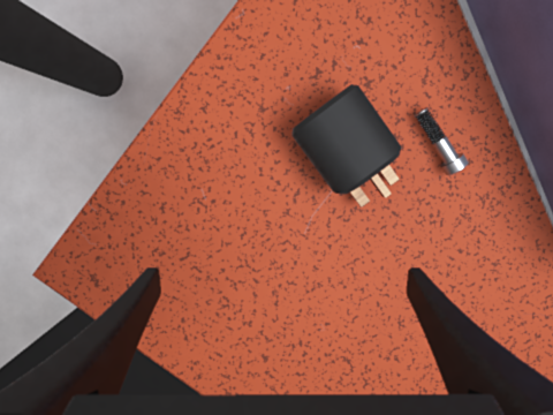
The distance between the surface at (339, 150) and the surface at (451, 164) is 7.9 centimeters.
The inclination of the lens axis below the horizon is 84 deg.
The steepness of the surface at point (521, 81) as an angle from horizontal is 90 deg.
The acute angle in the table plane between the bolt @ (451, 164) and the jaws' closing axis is 55 deg.
